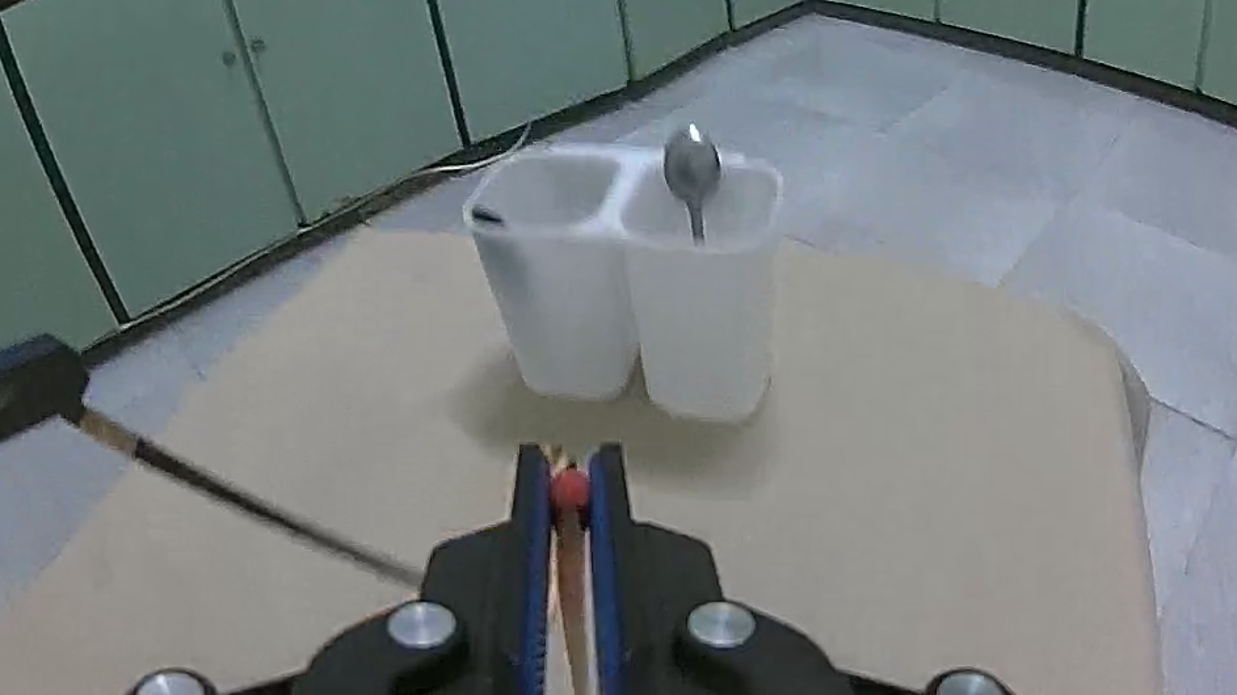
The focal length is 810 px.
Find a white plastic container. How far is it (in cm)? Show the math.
Pixel: (698, 300)
Opposite edges: (628, 282), (773, 291)
Size in the image = √((773 - 628)² + (291 - 282)²) = 145 px
Physical size ≈ 6.8 cm
Distance from the camera = focal length · physical size / size in the image = 810 · 6.8 / 145 = 38.0 cm
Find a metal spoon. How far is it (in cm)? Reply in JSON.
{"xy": [691, 159], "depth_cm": 40.0}
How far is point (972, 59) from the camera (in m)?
2.04
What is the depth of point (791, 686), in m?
0.07
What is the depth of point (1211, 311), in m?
1.06
